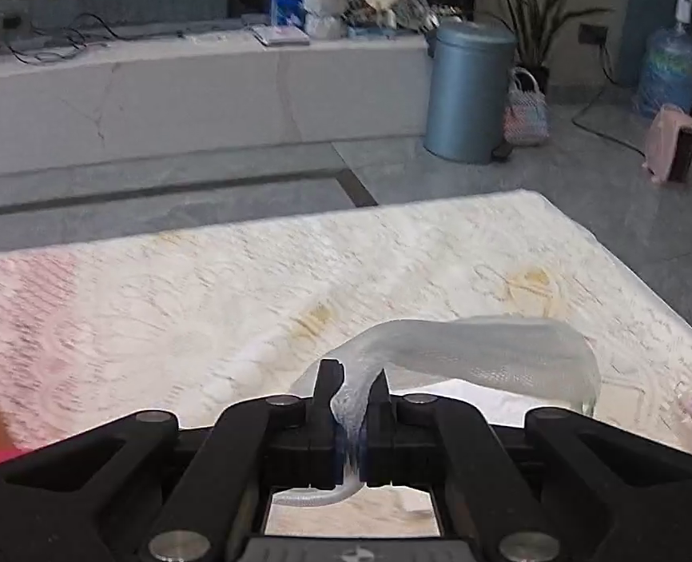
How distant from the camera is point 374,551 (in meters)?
0.064

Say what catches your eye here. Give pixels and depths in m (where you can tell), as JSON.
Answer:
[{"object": "desk", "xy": [194, 289], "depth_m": 0.507}, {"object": "white plastic bag", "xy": [474, 349]}]

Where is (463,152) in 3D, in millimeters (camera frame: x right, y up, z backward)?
(354, 384, -1738)

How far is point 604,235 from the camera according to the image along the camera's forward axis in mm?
1428

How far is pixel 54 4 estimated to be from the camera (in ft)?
4.954

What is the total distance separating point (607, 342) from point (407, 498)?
0.236 m

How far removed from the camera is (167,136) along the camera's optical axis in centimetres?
162.9

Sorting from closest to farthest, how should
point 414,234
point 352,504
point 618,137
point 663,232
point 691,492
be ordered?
point 691,492 < point 352,504 < point 414,234 < point 663,232 < point 618,137

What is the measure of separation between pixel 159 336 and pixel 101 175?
49.66 inches

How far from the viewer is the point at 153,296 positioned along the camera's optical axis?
495mm

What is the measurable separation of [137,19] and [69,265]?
141.4 centimetres

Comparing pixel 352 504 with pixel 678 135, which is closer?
pixel 352 504

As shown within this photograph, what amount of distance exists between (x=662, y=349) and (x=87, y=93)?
153.1 cm

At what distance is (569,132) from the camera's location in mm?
2027

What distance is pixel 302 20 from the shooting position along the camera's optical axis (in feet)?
5.744

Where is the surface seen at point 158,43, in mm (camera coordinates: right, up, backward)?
(-556, 688, -1593)

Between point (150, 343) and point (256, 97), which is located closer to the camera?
point (150, 343)

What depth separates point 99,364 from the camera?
425mm
